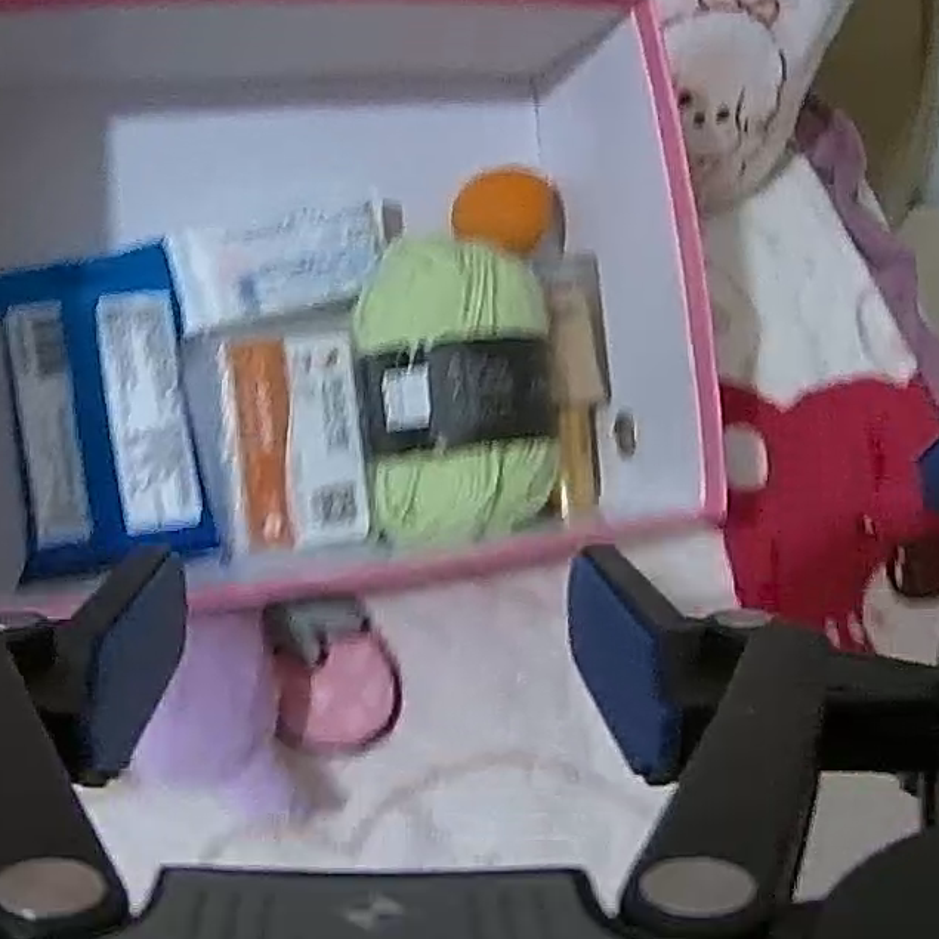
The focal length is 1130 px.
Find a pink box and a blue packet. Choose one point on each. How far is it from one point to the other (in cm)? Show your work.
Pink box: at (71, 121), depth ≈ 44.2 cm
Blue packet: at (113, 482), depth ≈ 43.2 cm
Difference across the image ≈ 14.7 cm
Depth difference = 44.2 − 43.2 = 1.0 cm
Distance = √(difference across the image² + depth difference²) = √(14.7² + 1.0²) = 14.7 cm
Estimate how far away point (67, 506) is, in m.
0.425
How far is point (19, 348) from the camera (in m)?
0.428
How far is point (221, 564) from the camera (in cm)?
41.5
